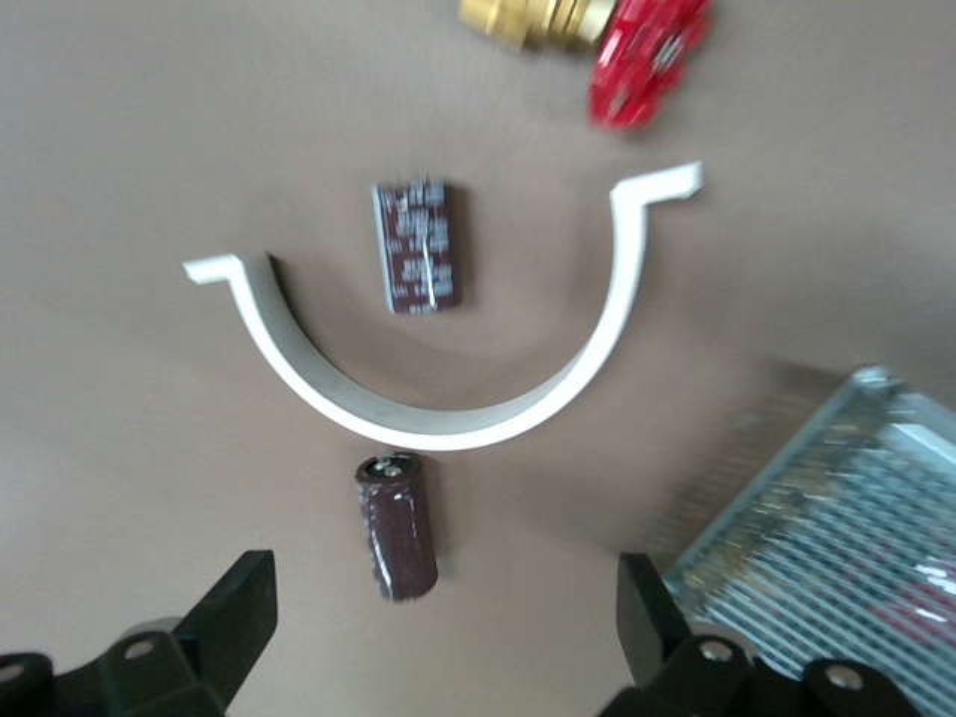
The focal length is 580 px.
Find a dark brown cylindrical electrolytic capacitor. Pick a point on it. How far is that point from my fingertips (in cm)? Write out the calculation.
Where the fingertips would meet: at (446, 583), depth ≈ 16.4 cm
Dark brown cylindrical electrolytic capacitor: at (393, 499), depth ≈ 25.1 cm
Forward = object depth - fingertip depth = 25.1 - 16.4 = 8.7 cm
Right of the fingertips ≈ -2.8 cm
Down from the fingertips ≈ -0.4 cm
Straight-line distance = √(forward² + right² + down²) = √(8.7² + (-2.8)² + (-0.4)²) = 9.1 cm
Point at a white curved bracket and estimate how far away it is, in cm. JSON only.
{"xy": [396, 424], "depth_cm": 24.2}
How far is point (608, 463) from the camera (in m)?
0.243
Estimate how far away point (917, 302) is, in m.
0.196
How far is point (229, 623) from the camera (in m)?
0.123
